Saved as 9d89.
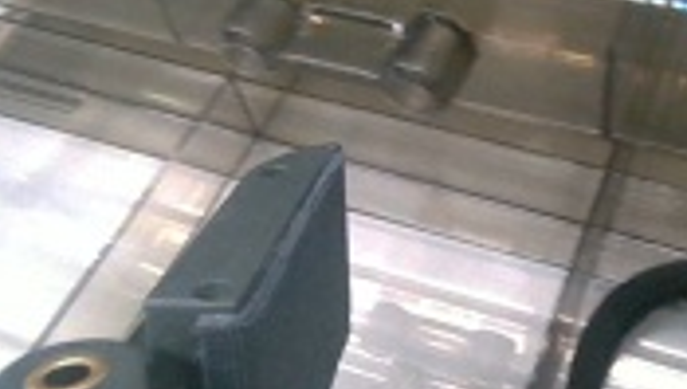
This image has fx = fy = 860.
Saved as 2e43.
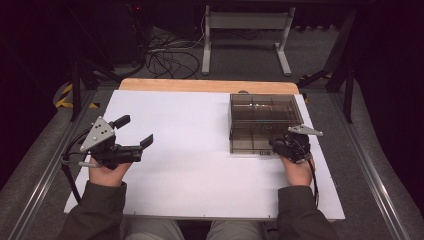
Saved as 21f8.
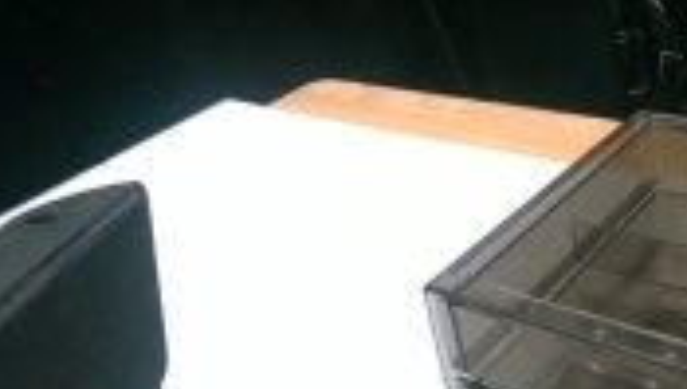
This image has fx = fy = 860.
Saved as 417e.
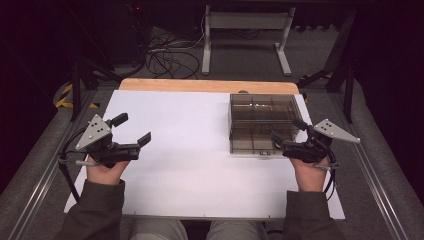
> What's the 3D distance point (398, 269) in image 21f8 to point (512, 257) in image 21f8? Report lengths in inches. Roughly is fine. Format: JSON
{"value_in": 8}
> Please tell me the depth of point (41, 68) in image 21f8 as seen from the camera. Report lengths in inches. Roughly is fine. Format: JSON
{"value_in": 48}
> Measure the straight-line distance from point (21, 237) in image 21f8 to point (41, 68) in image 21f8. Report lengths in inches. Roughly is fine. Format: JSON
{"value_in": 47}
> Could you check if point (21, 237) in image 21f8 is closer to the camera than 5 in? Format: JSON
{"value": true}
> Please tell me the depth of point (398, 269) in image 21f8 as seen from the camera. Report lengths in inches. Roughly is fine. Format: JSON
{"value_in": 18}
